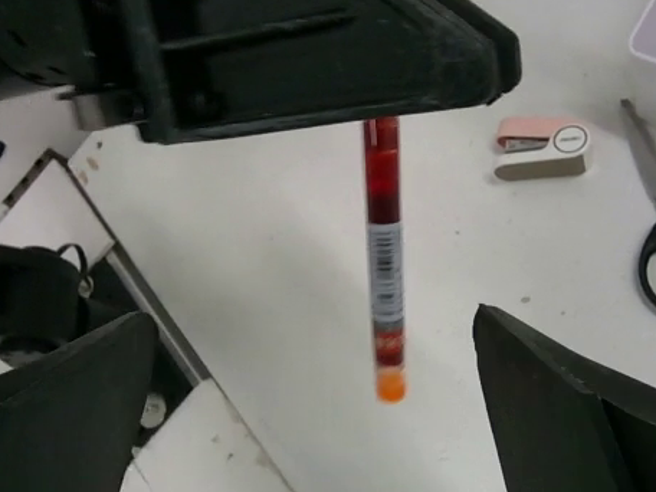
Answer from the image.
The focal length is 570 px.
Depth estimate for point (157, 101), please. (in cm)
14.1 centimeters

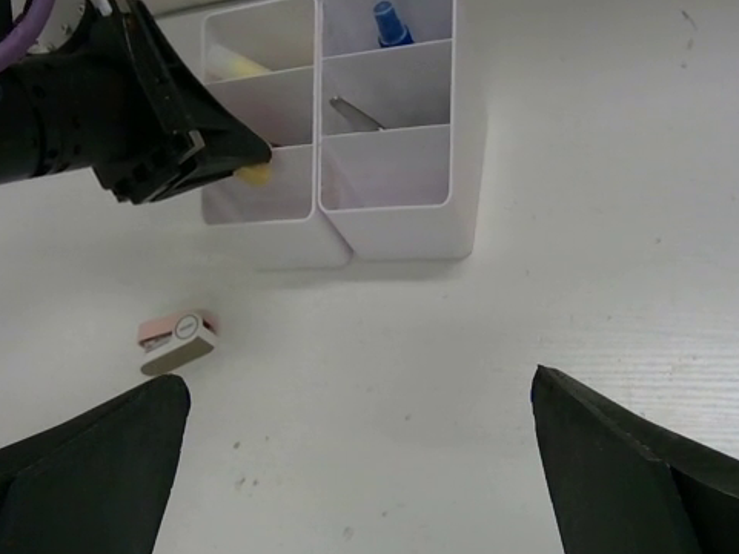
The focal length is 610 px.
Depth estimate for point (162, 174), please. (in cm)
33.9 centimeters

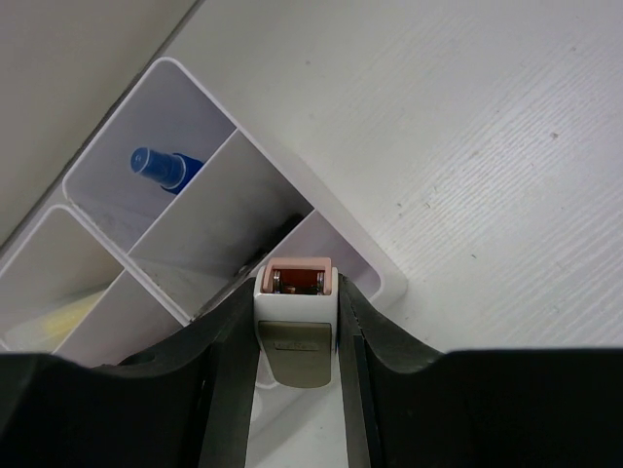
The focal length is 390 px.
Depth estimate for point (7, 214), please. (in cm)
45.4 centimeters

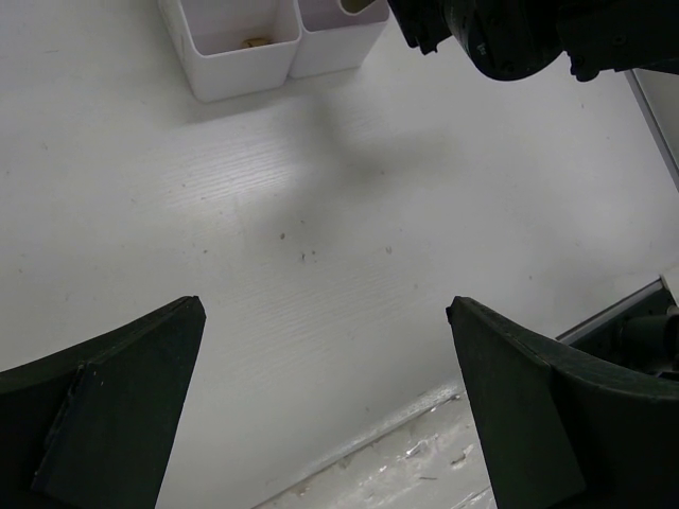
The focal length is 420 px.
Depth estimate for point (372, 239), please. (in cm)
42.0 centimeters

